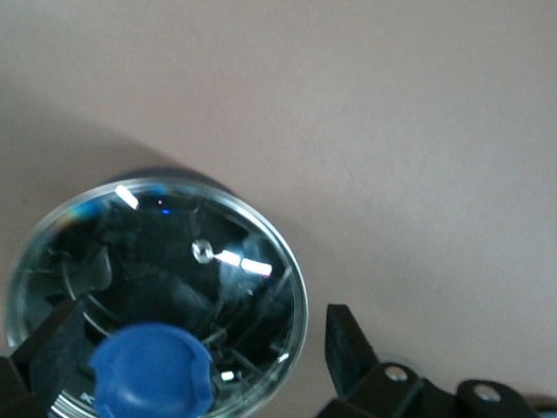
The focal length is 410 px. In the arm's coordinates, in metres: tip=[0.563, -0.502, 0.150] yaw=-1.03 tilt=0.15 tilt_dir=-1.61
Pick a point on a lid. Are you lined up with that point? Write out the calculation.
Lid: at (166, 249)
Where the gripper would land: (196, 250)
Gap right in the picture: about -0.018 m
Gap up in the picture: about 0.001 m
Picture right, in the arm's axes = (cos(yaw), sin(yaw)) = (cos(-1.03), sin(-1.03)) = (0.515, -0.857)
Picture up, in the arm's axes = (-sin(yaw), cos(yaw)) = (0.857, 0.515)
Move = gap right * picture right + gap up * picture up = -0.018 * (0.515, -0.857) + 0.001 * (0.857, 0.515) = (-0.008, 0.016) m
New position = tip + move = (0.563, -0.502) + (-0.008, 0.016) = (0.555, -0.486) m
Length of the move = sqrt((-0.008)^2 + 0.016^2) = 0.018 m
Lined up (within 0.02 m)? 0.018 < 0.02, so yes
